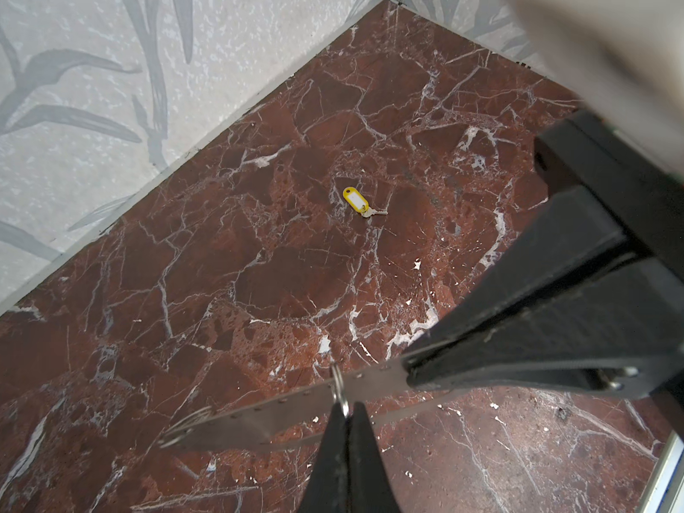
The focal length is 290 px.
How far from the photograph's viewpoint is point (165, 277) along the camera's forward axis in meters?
0.418

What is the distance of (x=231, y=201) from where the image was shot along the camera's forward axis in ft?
1.490

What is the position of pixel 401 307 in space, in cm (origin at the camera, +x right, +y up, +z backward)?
(7.7, -6.2, -37.2)

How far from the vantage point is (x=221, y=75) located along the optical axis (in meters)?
0.495

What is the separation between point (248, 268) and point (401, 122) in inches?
13.03

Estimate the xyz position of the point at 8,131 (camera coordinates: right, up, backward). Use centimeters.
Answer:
(-39.6, 13.9, -35.4)

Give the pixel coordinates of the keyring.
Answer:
[337, 384]

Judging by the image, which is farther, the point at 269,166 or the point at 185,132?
the point at 185,132

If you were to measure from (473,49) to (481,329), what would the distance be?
61.5 centimetres

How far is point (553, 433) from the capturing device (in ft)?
1.008

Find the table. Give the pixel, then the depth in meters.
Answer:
[252, 275], 0.407 meters

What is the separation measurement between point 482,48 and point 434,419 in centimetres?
59.3

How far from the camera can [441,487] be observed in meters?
0.301

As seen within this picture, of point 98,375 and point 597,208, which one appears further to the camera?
point 98,375

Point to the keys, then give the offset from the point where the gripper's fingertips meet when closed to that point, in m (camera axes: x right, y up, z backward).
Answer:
(355, 200), offset (0.019, 0.128, -0.335)

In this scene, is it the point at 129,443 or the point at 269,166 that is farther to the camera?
the point at 269,166

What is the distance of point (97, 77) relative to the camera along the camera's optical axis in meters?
0.383

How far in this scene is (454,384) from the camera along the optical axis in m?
0.106

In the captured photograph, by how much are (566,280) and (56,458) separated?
0.526 metres

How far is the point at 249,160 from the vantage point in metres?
0.480
